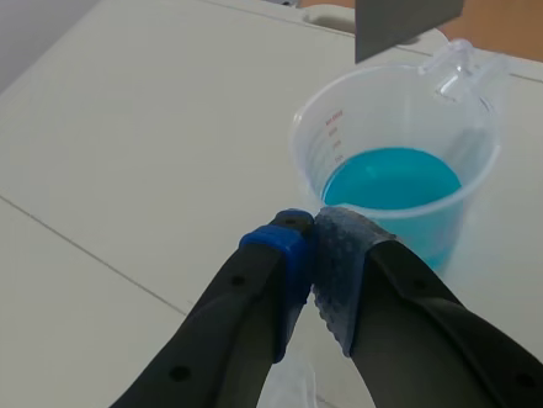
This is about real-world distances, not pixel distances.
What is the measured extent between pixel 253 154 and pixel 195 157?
0.04 metres

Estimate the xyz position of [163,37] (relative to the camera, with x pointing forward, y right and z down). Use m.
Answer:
(0.454, -0.101, -0.155)

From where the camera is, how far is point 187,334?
70 mm

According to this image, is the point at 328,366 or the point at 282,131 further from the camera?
the point at 282,131

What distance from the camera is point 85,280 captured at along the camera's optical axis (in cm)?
31.8

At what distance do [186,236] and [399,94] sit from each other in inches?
6.31

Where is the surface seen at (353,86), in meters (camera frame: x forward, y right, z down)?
(0.263, 0.044, -0.063)

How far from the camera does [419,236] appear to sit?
0.23m

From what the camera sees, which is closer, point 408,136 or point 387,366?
point 387,366

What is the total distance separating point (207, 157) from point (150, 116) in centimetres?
7.4

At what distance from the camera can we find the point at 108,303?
304mm

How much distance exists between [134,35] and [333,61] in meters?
0.20

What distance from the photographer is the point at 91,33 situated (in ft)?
1.59

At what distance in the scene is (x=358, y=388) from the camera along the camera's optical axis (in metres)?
0.24

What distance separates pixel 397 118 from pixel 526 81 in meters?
0.12

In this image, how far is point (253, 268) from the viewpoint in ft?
0.29

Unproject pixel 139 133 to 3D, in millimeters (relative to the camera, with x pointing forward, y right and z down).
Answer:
(388, -105, -56)

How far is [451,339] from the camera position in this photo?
0.07m

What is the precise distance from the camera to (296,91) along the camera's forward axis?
0.38 m

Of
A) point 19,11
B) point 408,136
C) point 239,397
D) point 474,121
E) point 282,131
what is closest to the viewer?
point 239,397

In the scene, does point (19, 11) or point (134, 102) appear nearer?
point (134, 102)

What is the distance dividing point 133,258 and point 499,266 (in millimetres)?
224

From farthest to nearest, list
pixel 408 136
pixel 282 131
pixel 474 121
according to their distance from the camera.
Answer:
pixel 282 131
pixel 408 136
pixel 474 121
